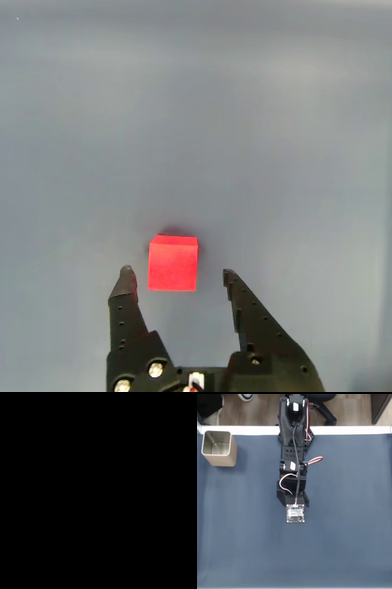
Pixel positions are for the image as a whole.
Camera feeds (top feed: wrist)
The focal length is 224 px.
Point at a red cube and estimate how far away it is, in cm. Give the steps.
Position in the image: (173, 264)
Edge pixels: (148, 262), (197, 264)
Span in pixels = sqrt((197 - 148)**2 + (264 - 262)**2) = 49 px
Actual span ~ 3.1 cm
Distance from the camera = focal length * actual span / span in pixels = 224 * 3.1 / 49 = 14.2 cm
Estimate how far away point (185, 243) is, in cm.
15.4
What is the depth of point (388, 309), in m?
0.19
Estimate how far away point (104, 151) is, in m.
0.17
